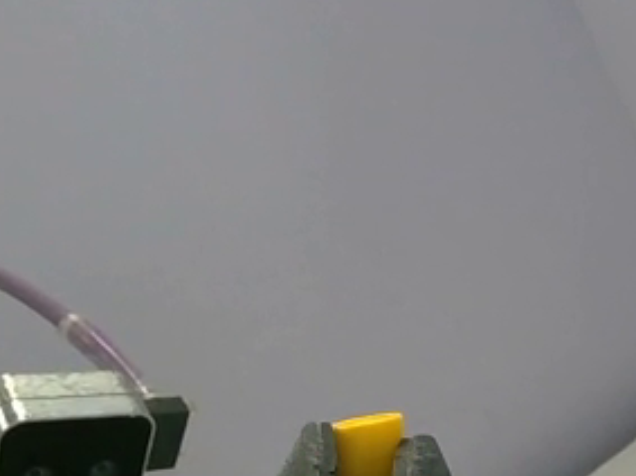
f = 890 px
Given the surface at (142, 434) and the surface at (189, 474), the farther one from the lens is the surface at (189, 474).
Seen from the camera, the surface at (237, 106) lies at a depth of 81.2 centimetres.
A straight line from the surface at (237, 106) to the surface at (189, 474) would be 33.2 centimetres long.
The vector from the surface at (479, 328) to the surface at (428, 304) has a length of 6.2 centimetres.
